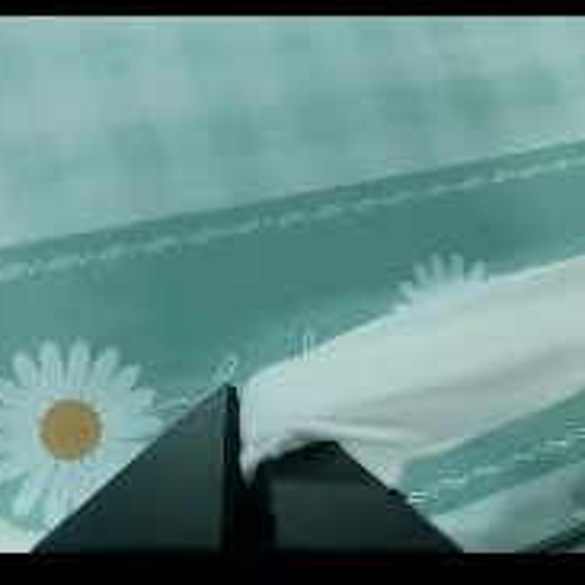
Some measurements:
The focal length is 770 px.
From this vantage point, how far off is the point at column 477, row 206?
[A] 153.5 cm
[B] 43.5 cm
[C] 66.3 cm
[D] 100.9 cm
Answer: C
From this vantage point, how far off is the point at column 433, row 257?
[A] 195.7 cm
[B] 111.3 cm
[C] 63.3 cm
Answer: C
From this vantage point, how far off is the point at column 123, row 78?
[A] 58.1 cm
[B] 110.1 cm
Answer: A
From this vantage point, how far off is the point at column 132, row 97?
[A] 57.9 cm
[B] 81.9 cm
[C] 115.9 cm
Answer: A
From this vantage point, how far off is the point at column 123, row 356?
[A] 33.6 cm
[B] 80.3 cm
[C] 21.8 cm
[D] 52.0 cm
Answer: D
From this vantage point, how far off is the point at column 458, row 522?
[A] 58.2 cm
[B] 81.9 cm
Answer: A
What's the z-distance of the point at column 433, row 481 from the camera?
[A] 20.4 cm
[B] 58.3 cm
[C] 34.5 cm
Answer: B
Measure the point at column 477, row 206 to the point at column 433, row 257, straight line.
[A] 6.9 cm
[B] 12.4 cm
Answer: A
